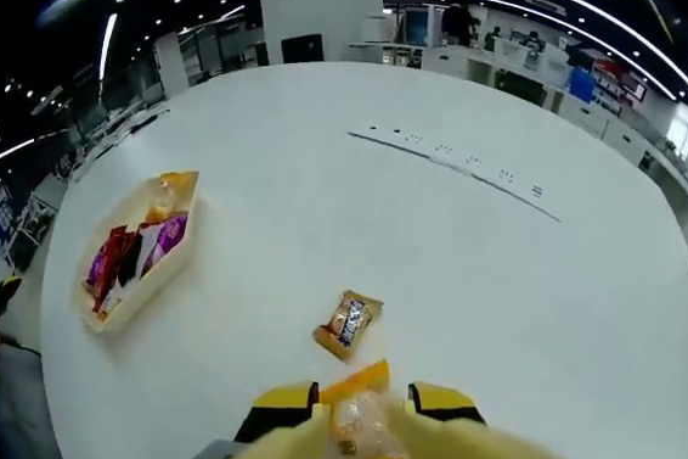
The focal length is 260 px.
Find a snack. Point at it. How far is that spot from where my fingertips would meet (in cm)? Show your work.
Where the fingertips would meet: pixel (383, 373), depth ≈ 12.8 cm
Snack: pixel (338, 335), depth ≈ 14.7 cm
Ahead = object depth - fingertip depth = 14.7 - 12.8 = 1.9 cm
Right of the fingertips ≈ -2.5 cm
Down from the fingertips ≈ -1.6 cm
Distance = sqrt(ahead^2 + right^2 + down^2) = sqrt(1.9^2 + (-2.5)^2 + (-1.6)^2) = 3.5 cm
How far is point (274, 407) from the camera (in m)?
0.079
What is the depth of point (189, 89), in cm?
101.9
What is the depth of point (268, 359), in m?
0.144
